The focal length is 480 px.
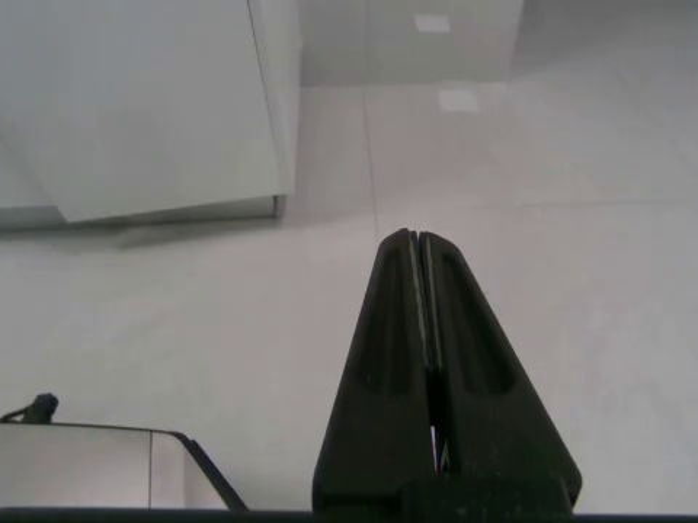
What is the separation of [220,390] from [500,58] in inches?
43.64

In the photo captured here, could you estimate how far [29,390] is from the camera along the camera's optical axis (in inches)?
31.10

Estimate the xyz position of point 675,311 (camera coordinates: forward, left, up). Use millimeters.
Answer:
(823, -597, -92)

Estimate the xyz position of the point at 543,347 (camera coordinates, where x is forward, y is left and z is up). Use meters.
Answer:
(0.796, -0.336, -0.150)

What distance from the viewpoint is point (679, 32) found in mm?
1409

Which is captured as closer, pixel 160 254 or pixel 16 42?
pixel 16 42

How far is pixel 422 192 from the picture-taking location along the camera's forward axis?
1030 millimetres

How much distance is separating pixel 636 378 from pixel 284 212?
2.375 feet

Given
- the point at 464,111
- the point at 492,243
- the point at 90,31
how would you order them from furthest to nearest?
the point at 464,111, the point at 492,243, the point at 90,31

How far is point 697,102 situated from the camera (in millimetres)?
1193

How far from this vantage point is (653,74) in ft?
4.200

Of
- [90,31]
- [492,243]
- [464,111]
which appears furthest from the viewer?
[464,111]

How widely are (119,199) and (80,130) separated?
0.508 feet

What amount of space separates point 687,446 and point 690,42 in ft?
4.245

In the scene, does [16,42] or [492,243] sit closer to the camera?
[16,42]

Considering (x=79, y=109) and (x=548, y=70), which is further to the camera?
(x=548, y=70)

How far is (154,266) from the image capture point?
932 mm

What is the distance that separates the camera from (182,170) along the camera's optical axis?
33.49 inches

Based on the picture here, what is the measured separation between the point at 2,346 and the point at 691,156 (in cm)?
147.7

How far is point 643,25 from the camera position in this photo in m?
1.447

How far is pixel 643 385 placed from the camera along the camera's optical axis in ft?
2.436

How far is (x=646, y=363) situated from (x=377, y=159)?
26.93 inches

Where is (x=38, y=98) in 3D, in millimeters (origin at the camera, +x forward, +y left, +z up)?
(739, 461, 245)
